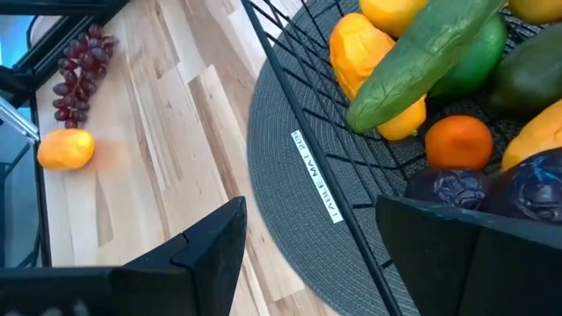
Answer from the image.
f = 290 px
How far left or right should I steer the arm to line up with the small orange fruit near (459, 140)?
Just about 4 inches to the right.
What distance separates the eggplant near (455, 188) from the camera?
7 inches or so.
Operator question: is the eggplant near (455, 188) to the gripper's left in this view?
No
